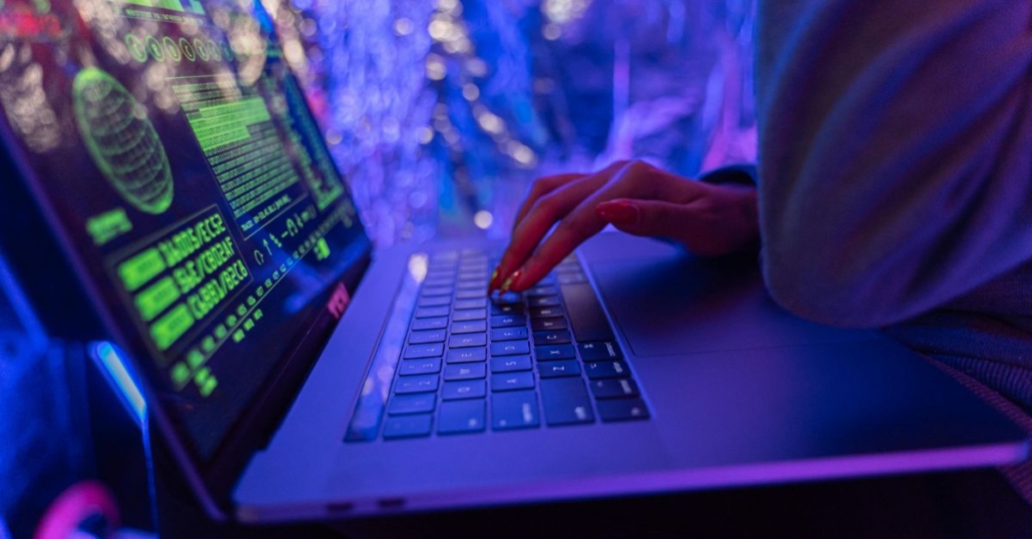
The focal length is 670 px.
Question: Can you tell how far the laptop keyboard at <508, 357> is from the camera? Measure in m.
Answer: 0.291

